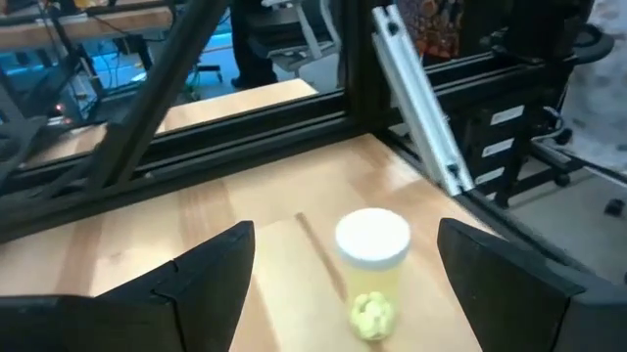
How far left/right must the TCP travel to sit in line with the small greenish medicine bottle seen at x=372, y=269 in centimetres?
=> 0.9 cm right
Vertically, in the gripper's view, how far is the small greenish medicine bottle seen at x=372, y=269 from the jaws' center line in centimetres?
=> 1.2 cm down
Compute the depth of the small greenish medicine bottle seen at x=372, y=269 in camera coordinates. In centimetres, please.
=> 11.0 cm
